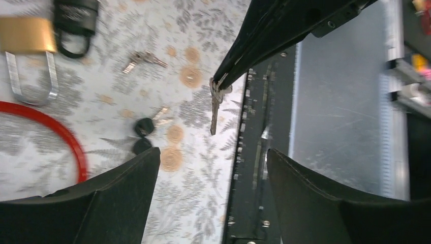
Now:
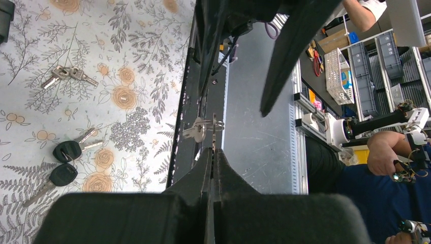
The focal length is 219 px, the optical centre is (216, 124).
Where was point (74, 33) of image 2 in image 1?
[145, 20]
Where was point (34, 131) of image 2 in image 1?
[119, 110]
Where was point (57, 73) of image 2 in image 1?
[133, 58]
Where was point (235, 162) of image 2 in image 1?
[306, 141]
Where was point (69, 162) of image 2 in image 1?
[146, 136]
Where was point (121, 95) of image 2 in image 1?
[187, 74]
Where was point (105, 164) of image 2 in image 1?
[176, 140]
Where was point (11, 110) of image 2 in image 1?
[102, 92]
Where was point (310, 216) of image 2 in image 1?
on the gripper
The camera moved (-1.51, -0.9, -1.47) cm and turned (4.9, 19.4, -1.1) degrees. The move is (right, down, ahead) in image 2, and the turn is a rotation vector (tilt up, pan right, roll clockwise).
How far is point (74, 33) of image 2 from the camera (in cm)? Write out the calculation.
In image 1: (145, 20)
Lens distortion: small
Corrected for the turn = (145, 20) rotated by (-4.9, -19.4, 1.1) degrees = (57, 23)
Disparity in x = 57 − 74 = -17 px
Pixels from centre = 57 − 216 = -159 px
Depth = (focal length × move right − pixels from centre × move ahead) ÷ disparity = (219 × (-1.51) − (-159) × (-1.47)) ÷ (-17) = (-330.69 − 233.73) ÷ (-17) = -564.42 ÷ (-17) = 33.2 cm
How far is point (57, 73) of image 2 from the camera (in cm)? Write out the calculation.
In image 1: (133, 58)
Lens distortion: small
Corrected for the turn = (133, 58) rotated by (-4.9, -19.4, 1.1) degrees = (37, 63)
Disparity in x = 37 − 57 = -20 px
Pixels from centre = 37 − 216 = -179 px
Depth = (focal length × move right − pixels from centre × move ahead) ÷ disparity = (219 × (-1.51) − (-179) × (-1.47)) ÷ (-20) = (-330.69 − 263.13) ÷ (-20) = -593.82 ÷ (-20) = 29.7 cm
